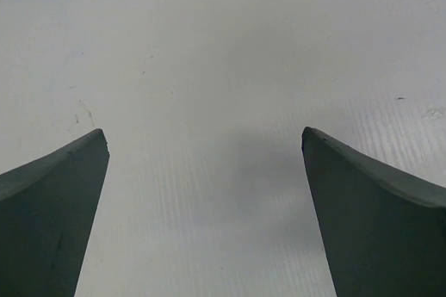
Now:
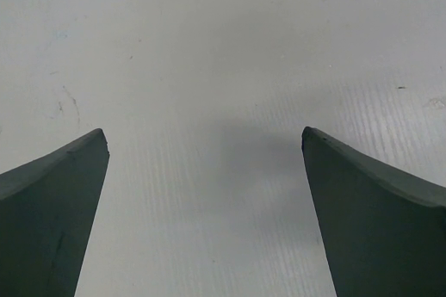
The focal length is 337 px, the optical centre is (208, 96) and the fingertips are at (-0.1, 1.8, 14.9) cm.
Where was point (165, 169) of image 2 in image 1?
[176, 179]
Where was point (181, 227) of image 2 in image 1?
[190, 236]
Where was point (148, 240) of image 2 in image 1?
[159, 248]
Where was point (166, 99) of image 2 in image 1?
[177, 112]
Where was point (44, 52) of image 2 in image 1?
[61, 68]
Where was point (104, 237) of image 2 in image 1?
[117, 245]
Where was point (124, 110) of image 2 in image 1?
[137, 123]
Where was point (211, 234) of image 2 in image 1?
[220, 243]
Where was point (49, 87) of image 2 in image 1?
[66, 101]
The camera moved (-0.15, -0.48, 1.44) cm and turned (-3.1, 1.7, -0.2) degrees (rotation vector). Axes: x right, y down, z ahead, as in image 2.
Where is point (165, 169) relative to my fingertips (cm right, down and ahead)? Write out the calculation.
Same point in image 1: (176, 179)
Lens distortion: small
Without the rotation = (176, 179) rotated by (3.1, -1.7, 0.2) degrees = (166, 160)
Shift in y = 160 − 169 = -9 px, too small to triangulate
Depth by eye ≈ 27.3 cm
Right of the camera = (x − centre x) × depth / focal length = (165 − 208) × 27.3 / 337 = -3.5 cm
Down from the camera = (y − centre y) × depth / focal length = (169 − 96) × 27.3 / 337 = 5.9 cm
Offset = (right, down, depth) − fingertips = (-3.5, 5.9, 27.3) − (-0.1, 1.8, 14.9) = (-3.4, 4.1, 12.4) cm
If I closed now, would that point be between the fingertips? no
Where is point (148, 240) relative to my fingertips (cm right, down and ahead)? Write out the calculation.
Same point in image 1: (159, 248)
Lens distortion: small
Without the rotation = (159, 248) rotated by (3.1, -1.7, 0.2) degrees = (149, 227)
Shift in y = 227 − 240 = -13 px
Pixels from centre = 227 − 96 = 131 px
Depth = (focal length × move down − pixels from centre × move ahead) / shift = (337 × (-0.48) − 131 × 1.44) / (-13) = (-161.76 − 188.64) / (-13) = -350.4 / (-13) = 27.0 cm
Right of the camera = (x − centre x) × depth / focal length = (148 − 208) × 27.0 / 337 = -4.8 cm
Down from the camera = (y − centre y) × depth / focal length = (240 − 96) × 27.0 / 337 = 11.5 cm
Offset = (right, down, depth) − fingertips = (-4.8, 11.5, 27.0) − (-0.1, 1.8, 14.9) = (-4.7, 9.7, 12.1) cm
If I closed now, would that point be between the fingertips? no
